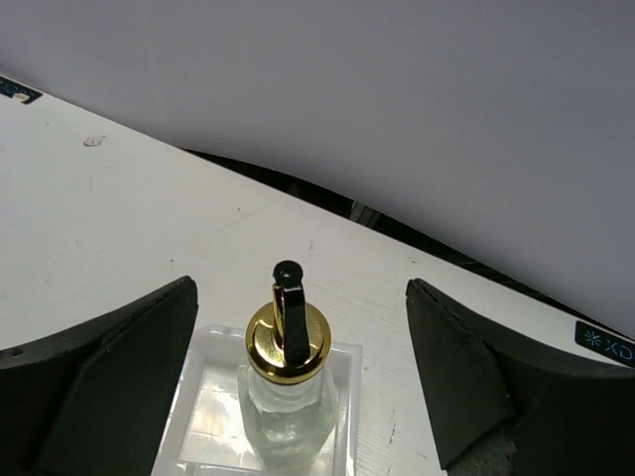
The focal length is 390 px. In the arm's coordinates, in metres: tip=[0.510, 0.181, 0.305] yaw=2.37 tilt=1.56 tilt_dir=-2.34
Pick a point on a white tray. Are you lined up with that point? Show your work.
White tray: pixel (203, 443)
Going straight down, the gripper lands at: (301, 287)
Gap right in the picture ≈ -0.081 m
Gap up in the picture ≈ -0.003 m
Picture right, in the arm's axes = (cos(yaw), sin(yaw)) = (cos(2.37), sin(2.37)) = (-0.717, 0.697)
Picture up, in the arm's axes = (-sin(yaw), cos(yaw)) = (-0.697, -0.717)
Move = gap right × picture right + gap up × picture up = -0.081 × (-0.717, 0.697) + (-0.003) × (-0.697, -0.717) = (0.060, -0.054) m
Target = tip + move = (0.510, 0.181) + (0.060, -0.054) = (0.570, 0.127) m
Distance to move = √(0.060² + (-0.054)²) = 0.081 m
Lined up (within 0.02 m)? 0.081 ≥ 0.02, so no
